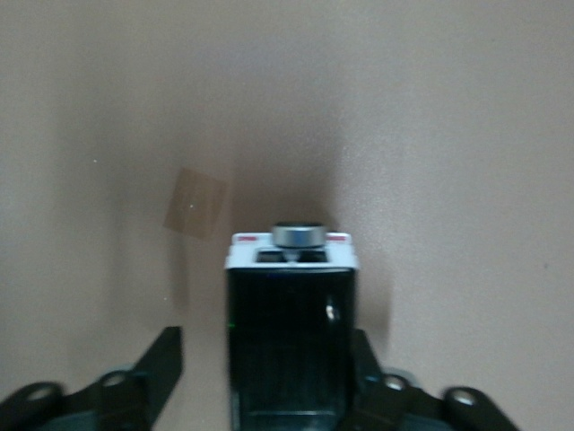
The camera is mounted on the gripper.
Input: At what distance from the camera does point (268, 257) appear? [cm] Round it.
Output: 12 centimeters
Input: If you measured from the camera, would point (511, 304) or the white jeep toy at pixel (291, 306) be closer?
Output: The white jeep toy at pixel (291, 306)
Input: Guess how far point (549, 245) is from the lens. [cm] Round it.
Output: 16 centimeters
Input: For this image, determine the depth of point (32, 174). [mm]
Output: 157 millimeters
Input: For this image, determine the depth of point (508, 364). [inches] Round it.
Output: 7 inches
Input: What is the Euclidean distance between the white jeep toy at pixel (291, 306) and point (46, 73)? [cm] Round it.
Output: 15 centimeters
